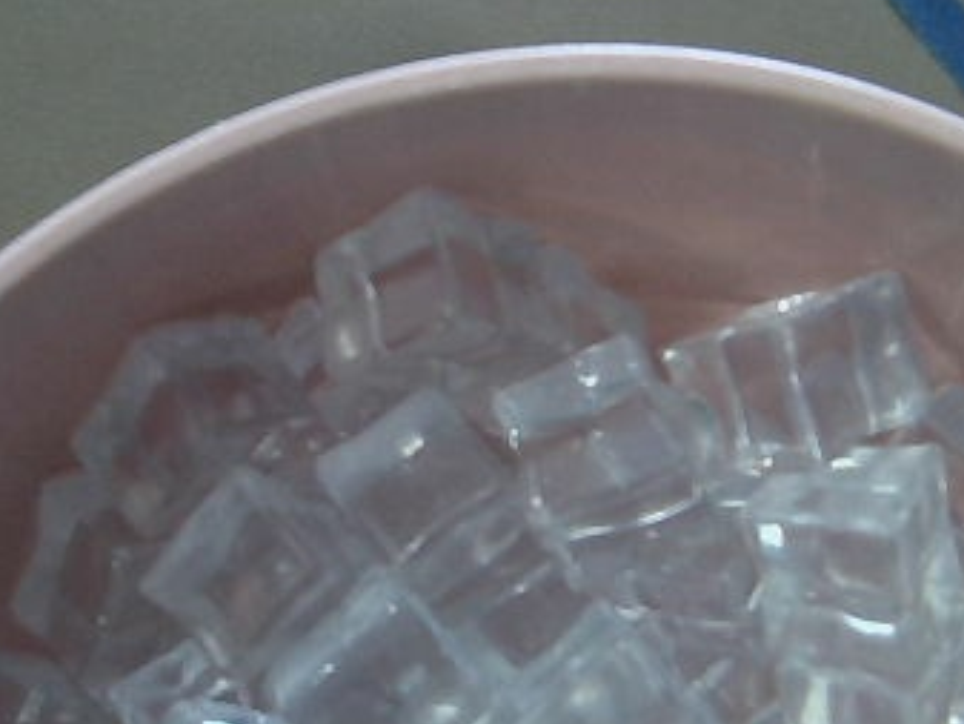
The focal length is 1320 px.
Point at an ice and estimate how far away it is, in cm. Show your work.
Location: (808, 376)
Edges: (711, 403), (913, 350)
Size in the image = √((913 - 711)² + (403 - 350)²) = 209 px
Real size ≈ 2.6 cm
Depth = focal length × real size / size in the image = 1320 × 2.6 / 209 = 16.4 cm
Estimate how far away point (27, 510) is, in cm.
18.5
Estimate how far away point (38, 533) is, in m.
0.19
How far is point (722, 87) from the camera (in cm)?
13.5
